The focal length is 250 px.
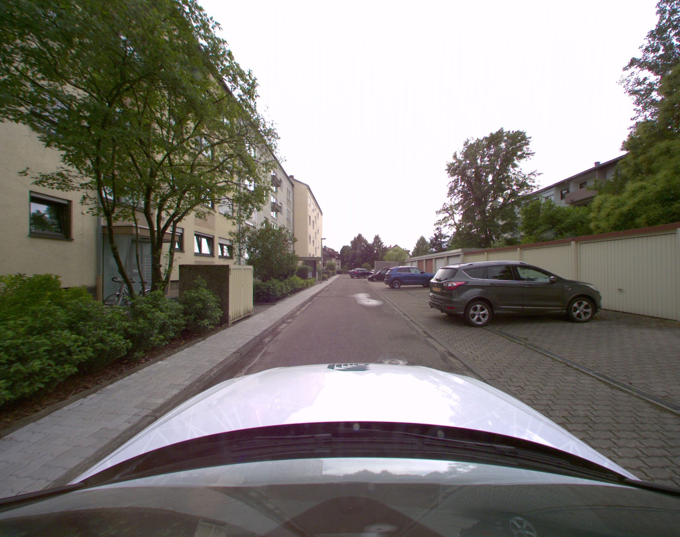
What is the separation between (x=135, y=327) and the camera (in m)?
3.76

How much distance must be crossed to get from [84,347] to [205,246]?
511 inches

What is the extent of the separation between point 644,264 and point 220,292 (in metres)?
11.4

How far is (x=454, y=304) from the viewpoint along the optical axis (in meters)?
6.73

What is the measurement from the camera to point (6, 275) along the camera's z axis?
590 cm

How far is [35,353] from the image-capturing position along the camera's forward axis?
2.54 m

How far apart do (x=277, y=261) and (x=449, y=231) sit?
3363cm

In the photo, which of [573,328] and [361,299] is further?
[361,299]

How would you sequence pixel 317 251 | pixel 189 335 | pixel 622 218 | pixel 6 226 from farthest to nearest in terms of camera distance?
pixel 317 251 → pixel 622 218 → pixel 6 226 → pixel 189 335

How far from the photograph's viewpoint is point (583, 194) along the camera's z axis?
96.1 feet

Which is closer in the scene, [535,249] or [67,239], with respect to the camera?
[67,239]

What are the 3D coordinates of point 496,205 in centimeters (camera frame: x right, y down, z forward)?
(1854, -743, 3115)

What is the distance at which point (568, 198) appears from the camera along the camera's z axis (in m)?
31.3

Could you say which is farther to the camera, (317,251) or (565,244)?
(317,251)

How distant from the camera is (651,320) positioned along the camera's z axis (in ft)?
20.8

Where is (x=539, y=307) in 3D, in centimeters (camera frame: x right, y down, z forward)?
(511, 106, 668)

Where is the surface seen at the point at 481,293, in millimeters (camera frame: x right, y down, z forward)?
(3581, 680, 6661)

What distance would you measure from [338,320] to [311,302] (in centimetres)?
474

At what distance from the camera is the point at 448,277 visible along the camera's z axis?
7066 mm

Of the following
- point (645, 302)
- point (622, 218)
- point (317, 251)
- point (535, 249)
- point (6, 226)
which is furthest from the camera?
point (317, 251)

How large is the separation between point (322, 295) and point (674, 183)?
1420 cm

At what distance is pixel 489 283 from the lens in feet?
22.0

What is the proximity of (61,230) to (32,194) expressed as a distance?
3.77 feet
